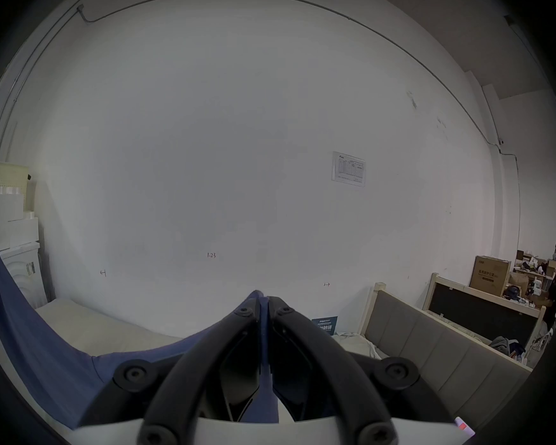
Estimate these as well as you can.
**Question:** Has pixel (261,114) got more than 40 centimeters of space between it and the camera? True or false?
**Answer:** true

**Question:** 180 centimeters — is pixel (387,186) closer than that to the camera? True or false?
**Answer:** true

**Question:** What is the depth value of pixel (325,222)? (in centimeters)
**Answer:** The camera sees pixel (325,222) at a depth of 90 centimeters.

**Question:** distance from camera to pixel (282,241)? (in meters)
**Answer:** Looking through the camera, pixel (282,241) is about 0.86 meters away.

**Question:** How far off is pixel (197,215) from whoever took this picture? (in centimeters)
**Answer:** In camera coordinates, pixel (197,215) has a depth of 76 centimeters.

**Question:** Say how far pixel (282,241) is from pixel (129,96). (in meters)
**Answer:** The Euclidean distance from pixel (282,241) to pixel (129,96) measures 1.18 meters.

